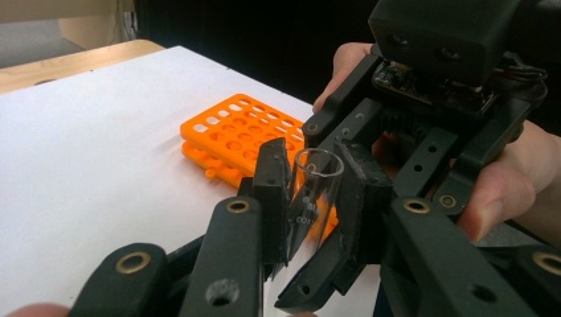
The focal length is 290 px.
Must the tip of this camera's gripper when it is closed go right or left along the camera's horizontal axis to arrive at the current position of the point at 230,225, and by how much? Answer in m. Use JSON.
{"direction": "left", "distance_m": 0.021}

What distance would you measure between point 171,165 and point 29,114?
189 mm

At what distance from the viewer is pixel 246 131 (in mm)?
337

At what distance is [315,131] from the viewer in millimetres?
131

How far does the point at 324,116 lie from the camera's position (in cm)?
13.4

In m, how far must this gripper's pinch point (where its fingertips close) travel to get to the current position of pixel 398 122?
0.05

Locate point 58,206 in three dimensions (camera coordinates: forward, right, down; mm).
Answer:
(264, -206, 45)

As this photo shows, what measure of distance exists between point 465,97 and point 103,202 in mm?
303

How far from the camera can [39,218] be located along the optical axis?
251 millimetres

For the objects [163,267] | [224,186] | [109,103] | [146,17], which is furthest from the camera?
[146,17]

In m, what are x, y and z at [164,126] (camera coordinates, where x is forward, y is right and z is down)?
(0.388, -0.157, -0.044)

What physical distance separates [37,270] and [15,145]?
0.16 metres

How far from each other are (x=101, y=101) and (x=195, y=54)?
0.766ft

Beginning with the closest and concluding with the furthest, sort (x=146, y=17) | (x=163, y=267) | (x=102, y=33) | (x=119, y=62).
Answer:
(x=163, y=267) → (x=119, y=62) → (x=146, y=17) → (x=102, y=33)

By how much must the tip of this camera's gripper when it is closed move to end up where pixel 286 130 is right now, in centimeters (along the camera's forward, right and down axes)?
(24.9, -0.2, -3.8)

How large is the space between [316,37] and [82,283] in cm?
103.0

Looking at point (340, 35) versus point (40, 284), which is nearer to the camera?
point (40, 284)

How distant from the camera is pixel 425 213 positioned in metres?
0.07

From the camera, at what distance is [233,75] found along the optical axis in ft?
1.79

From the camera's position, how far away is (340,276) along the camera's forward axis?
0.301ft

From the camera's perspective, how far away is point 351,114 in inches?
5.14

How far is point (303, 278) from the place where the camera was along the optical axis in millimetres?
86

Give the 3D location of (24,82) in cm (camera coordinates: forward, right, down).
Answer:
(42.2, -37.9, -11.3)

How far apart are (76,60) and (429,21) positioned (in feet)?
1.94

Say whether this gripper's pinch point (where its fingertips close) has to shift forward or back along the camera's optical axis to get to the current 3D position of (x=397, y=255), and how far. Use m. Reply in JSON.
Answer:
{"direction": "back", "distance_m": 0.040}

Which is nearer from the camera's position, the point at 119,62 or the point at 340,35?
the point at 119,62
